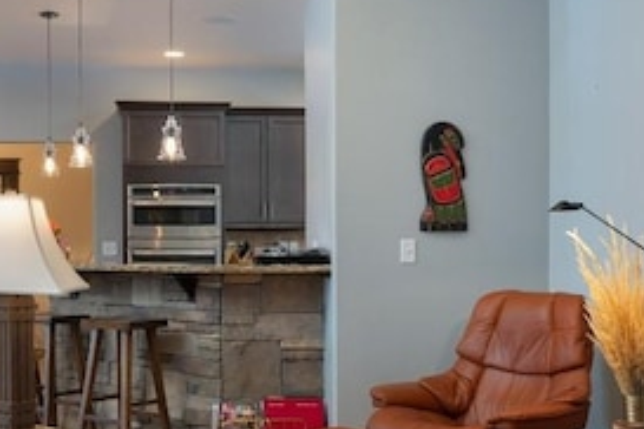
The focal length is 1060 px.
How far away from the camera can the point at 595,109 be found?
4.83 m

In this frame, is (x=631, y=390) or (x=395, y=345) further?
(x=395, y=345)

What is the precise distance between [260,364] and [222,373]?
0.20 meters

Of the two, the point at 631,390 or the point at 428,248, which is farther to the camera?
the point at 428,248

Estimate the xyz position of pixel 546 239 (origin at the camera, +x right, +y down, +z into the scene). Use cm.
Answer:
(109, 12, 528)

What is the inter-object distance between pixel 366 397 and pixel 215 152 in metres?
3.88

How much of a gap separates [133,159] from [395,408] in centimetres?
457

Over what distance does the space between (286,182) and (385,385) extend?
4.19 meters

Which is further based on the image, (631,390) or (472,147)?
(472,147)

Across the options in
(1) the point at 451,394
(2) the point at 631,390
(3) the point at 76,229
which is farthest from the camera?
(3) the point at 76,229

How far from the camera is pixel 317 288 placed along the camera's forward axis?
5.38 meters

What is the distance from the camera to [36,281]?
286cm

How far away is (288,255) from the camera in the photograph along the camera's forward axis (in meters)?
5.24

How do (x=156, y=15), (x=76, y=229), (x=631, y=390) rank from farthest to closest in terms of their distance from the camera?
1. (x=76, y=229)
2. (x=156, y=15)
3. (x=631, y=390)

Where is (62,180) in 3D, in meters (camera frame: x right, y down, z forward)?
(-2.64, -0.35, 10.57)

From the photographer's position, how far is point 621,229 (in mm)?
4569

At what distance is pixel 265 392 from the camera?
537 centimetres

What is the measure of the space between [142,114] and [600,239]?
459 cm

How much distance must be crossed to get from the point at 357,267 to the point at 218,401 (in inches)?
41.3

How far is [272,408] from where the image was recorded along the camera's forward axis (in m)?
5.22

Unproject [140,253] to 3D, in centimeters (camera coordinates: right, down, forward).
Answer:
(-146, 31, 835)

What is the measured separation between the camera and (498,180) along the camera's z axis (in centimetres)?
524

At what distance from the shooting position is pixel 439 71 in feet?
17.0
